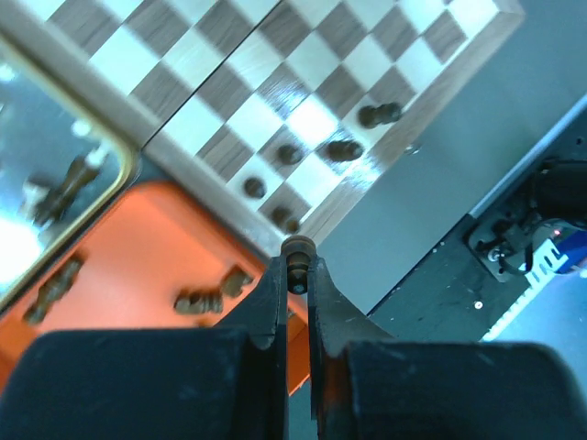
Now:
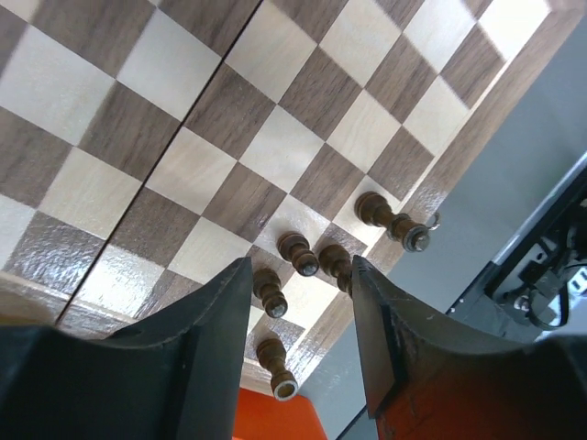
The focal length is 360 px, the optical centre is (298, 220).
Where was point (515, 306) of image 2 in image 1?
[489, 258]
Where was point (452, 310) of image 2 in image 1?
[434, 251]
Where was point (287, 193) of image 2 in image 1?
[313, 91]
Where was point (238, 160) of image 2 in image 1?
[283, 60]
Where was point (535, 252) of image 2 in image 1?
[504, 210]
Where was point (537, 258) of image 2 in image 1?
[507, 216]
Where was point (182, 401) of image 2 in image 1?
on the gripper
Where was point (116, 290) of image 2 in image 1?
[191, 129]
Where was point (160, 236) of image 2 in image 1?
[227, 97]
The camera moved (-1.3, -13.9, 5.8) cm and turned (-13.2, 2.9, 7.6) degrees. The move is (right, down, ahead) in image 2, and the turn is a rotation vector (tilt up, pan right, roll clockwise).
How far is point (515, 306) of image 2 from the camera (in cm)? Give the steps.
Same point in image 1: (489, 258)
Lens distortion: small
With the camera's turn undone = (489, 258) rotated by (13.2, -2.9, -7.6) degrees = (466, 151)
Disparity in y = 151 - 306 = -155 px
Pixels from centre = 151 - 220 = -69 px
Depth = (focal length * move down - pixels from centre * move ahead) / disparity = (360 * (-13.9) - (-69) * 5.8) / (-155) = (-5004 - (-400.2)) / (-155) = -4603.8 / (-155) = 29.7 cm
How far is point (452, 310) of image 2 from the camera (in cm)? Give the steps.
Same point in image 1: (434, 251)
Lens distortion: small
With the camera's turn undone = (434, 251) rotated by (13.2, -2.9, -7.6) degrees = (412, 151)
Disparity in y = 151 - 310 = -159 px
Pixels from centre = 151 - 220 = -69 px
Depth = (focal length * move down - pixels from centre * move ahead) / disparity = (360 * (-13.9) - (-69) * 5.8) / (-159) = (-5004 - (-400.2)) / (-159) = -4603.8 / (-159) = 29.0 cm
